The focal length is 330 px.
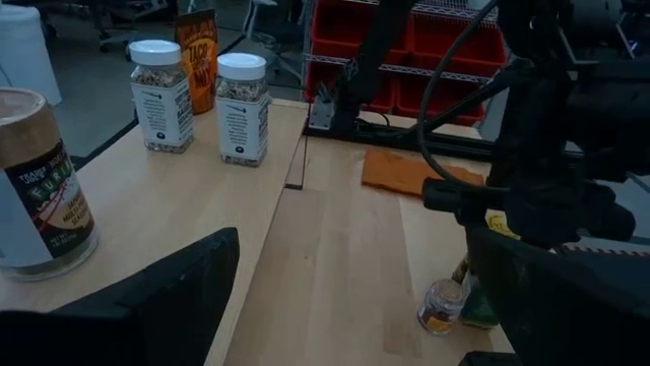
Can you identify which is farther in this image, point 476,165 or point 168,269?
point 476,165

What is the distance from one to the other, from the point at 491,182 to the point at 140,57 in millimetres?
356

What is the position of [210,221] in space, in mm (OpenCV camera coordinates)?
(-100, 30, 282)

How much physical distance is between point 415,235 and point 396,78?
5.492ft

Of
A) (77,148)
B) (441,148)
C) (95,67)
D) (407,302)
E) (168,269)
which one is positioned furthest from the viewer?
(95,67)

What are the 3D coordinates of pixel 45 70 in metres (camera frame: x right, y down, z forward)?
(-1.860, -0.759, 2.145)

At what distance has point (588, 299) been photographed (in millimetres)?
65

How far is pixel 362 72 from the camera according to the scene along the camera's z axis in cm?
62.4

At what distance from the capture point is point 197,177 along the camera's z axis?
1.072 ft

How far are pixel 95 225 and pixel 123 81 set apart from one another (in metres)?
3.005

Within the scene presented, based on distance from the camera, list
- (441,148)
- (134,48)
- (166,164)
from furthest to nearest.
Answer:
1. (441,148)
2. (166,164)
3. (134,48)

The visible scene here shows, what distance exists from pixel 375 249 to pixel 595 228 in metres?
0.266

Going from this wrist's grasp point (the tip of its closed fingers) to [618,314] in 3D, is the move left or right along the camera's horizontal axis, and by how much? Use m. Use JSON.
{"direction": "right", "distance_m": 0.043}

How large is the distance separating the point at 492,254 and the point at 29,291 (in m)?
0.268

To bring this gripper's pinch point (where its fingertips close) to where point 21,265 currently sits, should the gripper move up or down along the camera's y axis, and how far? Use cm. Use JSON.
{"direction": "down", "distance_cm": 3.1}

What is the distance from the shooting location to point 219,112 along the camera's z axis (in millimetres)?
318

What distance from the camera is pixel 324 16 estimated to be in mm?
1890

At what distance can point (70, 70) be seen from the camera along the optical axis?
2.756 meters

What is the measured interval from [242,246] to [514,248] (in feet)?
0.711

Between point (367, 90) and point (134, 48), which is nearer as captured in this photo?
point (134, 48)

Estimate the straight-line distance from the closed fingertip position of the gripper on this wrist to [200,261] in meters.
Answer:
0.051

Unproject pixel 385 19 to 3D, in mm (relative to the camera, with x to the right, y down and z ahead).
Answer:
(94, -268, 529)

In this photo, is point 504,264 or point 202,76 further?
point 202,76

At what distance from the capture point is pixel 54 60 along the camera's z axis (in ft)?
9.494

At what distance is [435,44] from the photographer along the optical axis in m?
1.972

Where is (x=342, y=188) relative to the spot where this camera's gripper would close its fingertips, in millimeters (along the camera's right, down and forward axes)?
(17, -14, 470)

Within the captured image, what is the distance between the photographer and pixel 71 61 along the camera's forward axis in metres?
2.919
